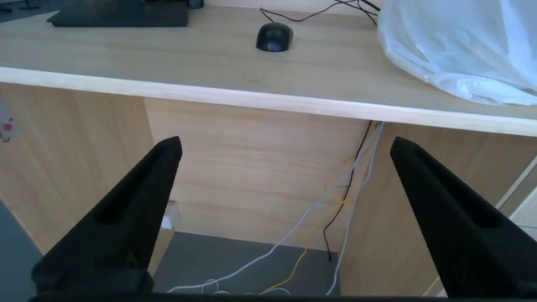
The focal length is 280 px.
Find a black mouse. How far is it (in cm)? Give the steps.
Location: (274, 36)
Opposite edges: (258, 37), (292, 37)
Size in pixels = 292 - 258 = 34 px
True size ~ 5.1 cm
Distance from the camera = focal length * true size / size in pixels = 280 * 5.1 / 34 = 42.0 cm
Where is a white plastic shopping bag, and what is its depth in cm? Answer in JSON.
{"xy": [459, 42], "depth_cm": 27.8}
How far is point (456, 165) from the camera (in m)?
0.439
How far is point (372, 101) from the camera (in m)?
0.286
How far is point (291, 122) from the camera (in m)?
0.813
